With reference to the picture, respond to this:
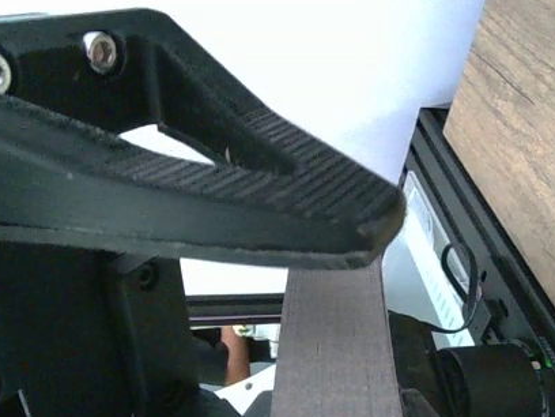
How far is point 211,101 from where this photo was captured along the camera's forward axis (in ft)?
0.320

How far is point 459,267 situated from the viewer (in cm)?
44.5

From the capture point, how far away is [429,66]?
1.708ft

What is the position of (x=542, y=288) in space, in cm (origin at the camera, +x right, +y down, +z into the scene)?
(18.0, 5.4, 34.3)

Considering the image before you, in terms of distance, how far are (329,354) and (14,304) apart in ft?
0.227

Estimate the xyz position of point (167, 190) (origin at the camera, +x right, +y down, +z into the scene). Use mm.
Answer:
(-14, -2, 73)

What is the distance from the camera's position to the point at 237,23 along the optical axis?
1.583 feet

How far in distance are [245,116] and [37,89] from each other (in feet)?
0.119

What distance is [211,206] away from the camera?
0.071m

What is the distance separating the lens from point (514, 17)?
0.377 metres

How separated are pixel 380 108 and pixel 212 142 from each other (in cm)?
47.6

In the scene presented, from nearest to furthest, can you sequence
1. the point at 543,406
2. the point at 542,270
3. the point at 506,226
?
1. the point at 543,406
2. the point at 542,270
3. the point at 506,226

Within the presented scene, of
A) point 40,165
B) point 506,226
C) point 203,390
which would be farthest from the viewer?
point 506,226

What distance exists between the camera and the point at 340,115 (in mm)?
554

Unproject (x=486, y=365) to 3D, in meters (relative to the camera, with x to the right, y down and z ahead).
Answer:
(0.129, 0.097, 0.314)

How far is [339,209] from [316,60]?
46.0 cm

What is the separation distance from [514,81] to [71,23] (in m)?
0.350

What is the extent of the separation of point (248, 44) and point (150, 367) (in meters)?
0.401

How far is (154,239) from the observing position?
0.240ft

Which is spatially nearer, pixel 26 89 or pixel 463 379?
pixel 26 89

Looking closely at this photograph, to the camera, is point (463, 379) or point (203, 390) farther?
point (463, 379)

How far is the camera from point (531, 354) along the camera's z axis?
0.325 meters

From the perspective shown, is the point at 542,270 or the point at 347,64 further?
the point at 347,64
